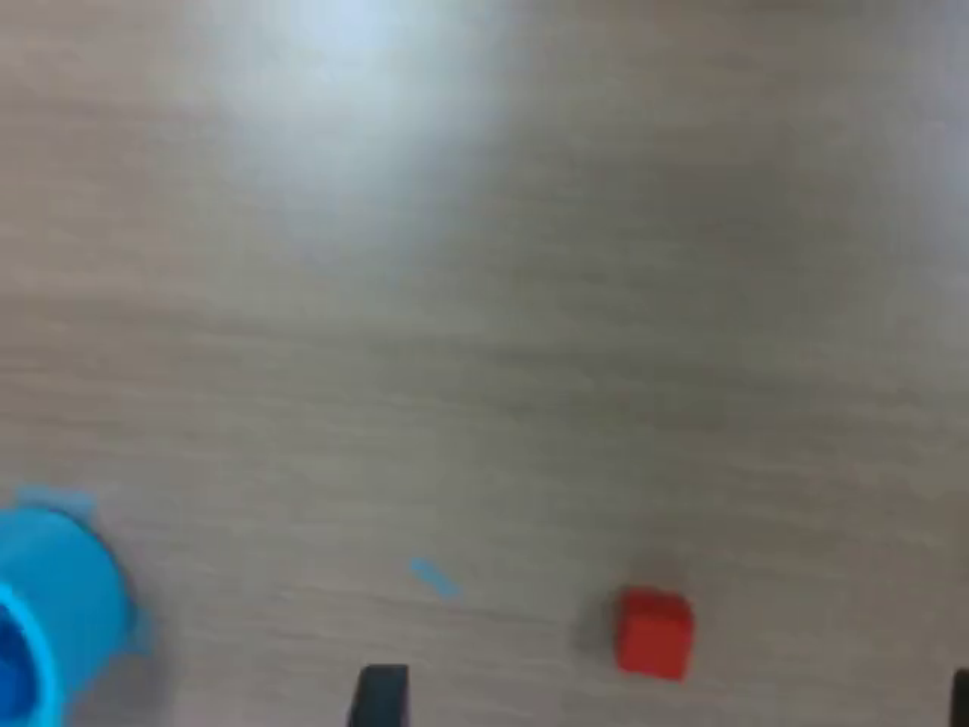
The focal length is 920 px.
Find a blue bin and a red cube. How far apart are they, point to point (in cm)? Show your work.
Blue bin: pixel (65, 599), depth ≈ 34.2 cm
Red cube: pixel (654, 639), depth ≈ 35.2 cm
Offset in the image plane ≈ 21.8 cm
Depth offset = 35.2 − 34.2 = 1.0 cm
Distance = √(offset in the image plane² + depth offset²) = √(21.8² + 1.0²) = 21.8 cm
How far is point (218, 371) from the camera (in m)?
0.372
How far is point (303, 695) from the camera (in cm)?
39.3
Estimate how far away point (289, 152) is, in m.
0.357
